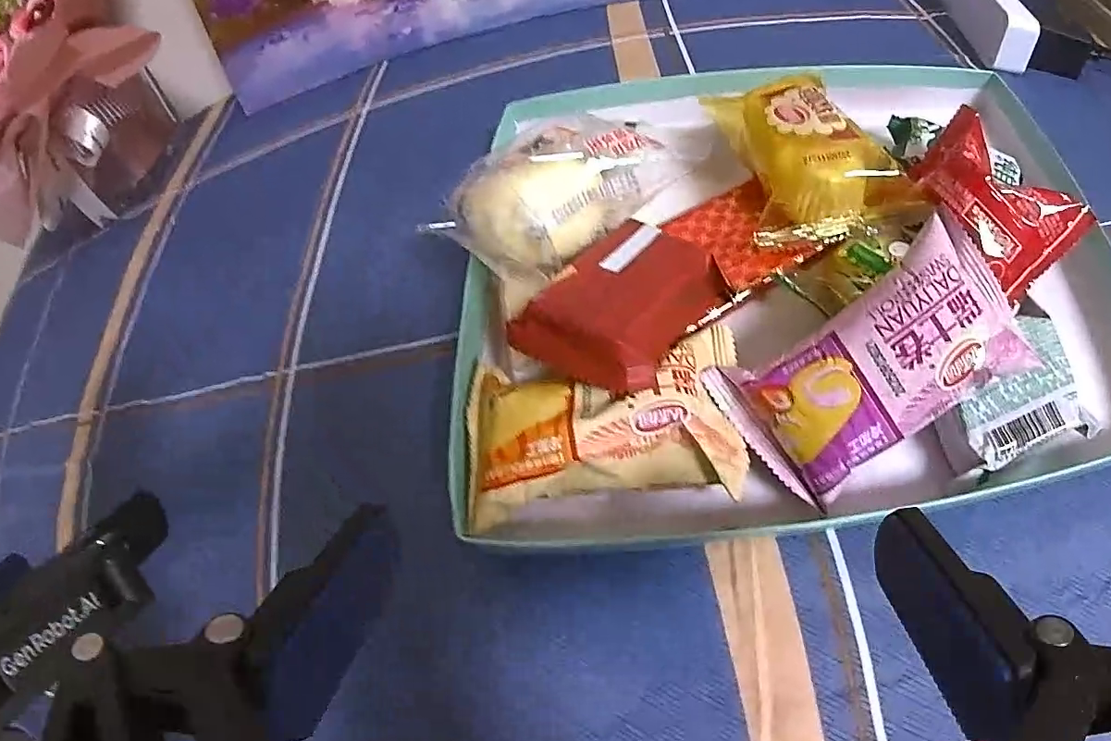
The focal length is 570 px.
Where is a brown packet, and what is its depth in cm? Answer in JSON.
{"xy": [549, 438], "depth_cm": 17.9}
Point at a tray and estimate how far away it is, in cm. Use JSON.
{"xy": [1084, 292], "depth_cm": 21.4}
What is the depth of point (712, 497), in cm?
20.2
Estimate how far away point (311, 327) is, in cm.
27.3
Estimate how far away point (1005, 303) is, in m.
0.159
